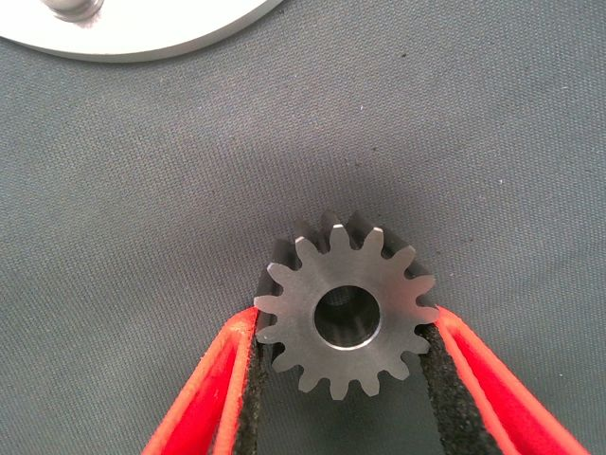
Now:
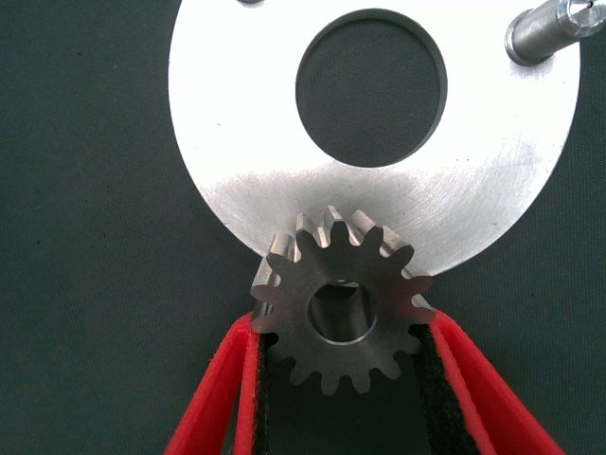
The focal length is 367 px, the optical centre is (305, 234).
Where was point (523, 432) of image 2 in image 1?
on the gripper
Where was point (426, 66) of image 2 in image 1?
out of view
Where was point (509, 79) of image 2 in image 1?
out of view
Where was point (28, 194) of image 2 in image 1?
out of view
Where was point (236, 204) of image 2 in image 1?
out of view
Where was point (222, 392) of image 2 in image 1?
on the gripper
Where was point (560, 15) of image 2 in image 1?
out of view
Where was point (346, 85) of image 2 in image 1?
out of view
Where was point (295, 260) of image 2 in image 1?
moved
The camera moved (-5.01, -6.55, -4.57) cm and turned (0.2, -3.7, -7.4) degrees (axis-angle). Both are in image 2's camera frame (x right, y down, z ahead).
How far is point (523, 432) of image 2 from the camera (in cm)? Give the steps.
Match in image 1: it moves with the camera, so can't triangulate
Estimated depth: about 6.2 cm
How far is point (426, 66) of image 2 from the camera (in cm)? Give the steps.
Match in image 1: out of view, so can't triangulate
Estimated depth: about 12.4 cm
